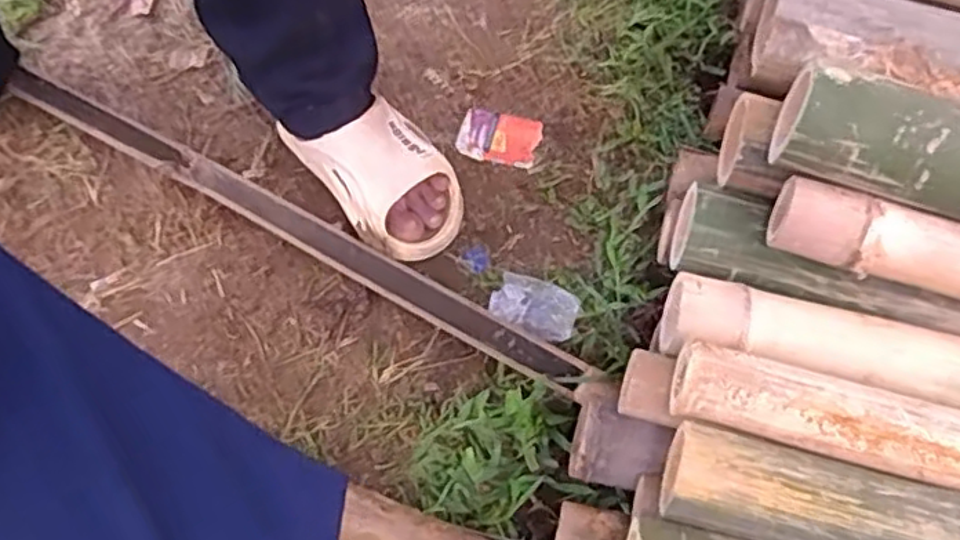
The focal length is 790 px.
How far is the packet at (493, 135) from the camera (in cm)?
87.9
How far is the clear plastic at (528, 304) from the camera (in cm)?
79.6
